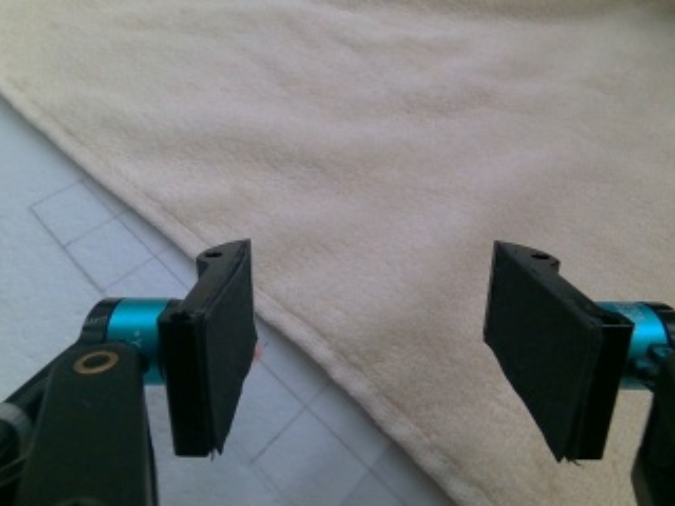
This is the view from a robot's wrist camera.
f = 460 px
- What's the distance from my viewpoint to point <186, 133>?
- 18.7 cm
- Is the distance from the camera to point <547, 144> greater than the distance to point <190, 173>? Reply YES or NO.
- YES
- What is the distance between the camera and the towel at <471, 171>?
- 18.6 cm
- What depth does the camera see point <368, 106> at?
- 20.4 cm
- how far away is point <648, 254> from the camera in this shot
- 17.2 cm
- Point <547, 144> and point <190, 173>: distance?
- 15.4 cm
